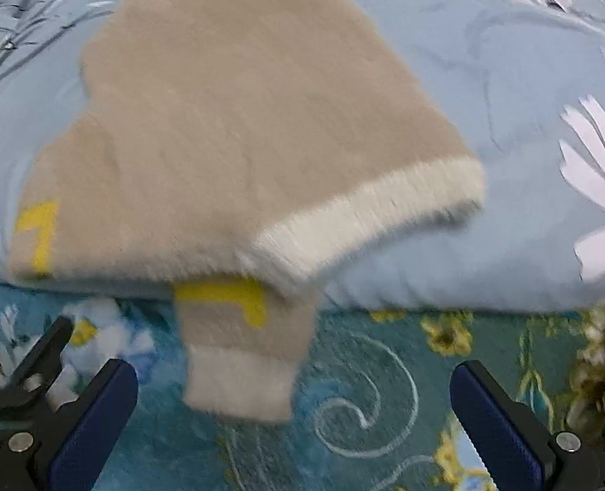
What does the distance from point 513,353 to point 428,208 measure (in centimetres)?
14.6

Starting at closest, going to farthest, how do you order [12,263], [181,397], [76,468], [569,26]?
[76,468] → [12,263] → [181,397] → [569,26]

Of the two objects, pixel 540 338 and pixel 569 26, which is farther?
pixel 569 26

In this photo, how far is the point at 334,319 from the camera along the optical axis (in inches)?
10.13

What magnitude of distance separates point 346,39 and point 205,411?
28.4 centimetres

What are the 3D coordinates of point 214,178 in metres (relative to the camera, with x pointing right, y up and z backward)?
(-0.047, 0.036, -0.193)

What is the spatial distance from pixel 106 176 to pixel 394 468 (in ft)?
0.890

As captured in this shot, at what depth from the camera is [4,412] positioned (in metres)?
0.104

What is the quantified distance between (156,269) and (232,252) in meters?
0.042

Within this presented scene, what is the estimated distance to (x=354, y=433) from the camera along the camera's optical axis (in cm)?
23.4

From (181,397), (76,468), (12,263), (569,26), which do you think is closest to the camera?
(76,468)

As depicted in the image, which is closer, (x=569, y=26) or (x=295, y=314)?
(x=295, y=314)

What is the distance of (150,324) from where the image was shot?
0.852 feet

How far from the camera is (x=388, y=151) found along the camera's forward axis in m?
0.209

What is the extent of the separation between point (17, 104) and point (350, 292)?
14.70 inches

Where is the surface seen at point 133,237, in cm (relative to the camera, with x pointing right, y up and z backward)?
(-8.8, 0.4, -18.1)

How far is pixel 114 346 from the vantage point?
254mm

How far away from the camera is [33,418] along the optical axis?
0.368ft

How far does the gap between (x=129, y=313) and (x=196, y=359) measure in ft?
0.229

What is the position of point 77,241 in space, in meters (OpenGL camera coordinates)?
(-0.128, 0.003, -0.186)

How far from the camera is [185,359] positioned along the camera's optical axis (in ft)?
0.826

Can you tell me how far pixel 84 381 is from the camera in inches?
9.65

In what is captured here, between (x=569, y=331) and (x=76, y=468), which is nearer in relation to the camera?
(x=76, y=468)
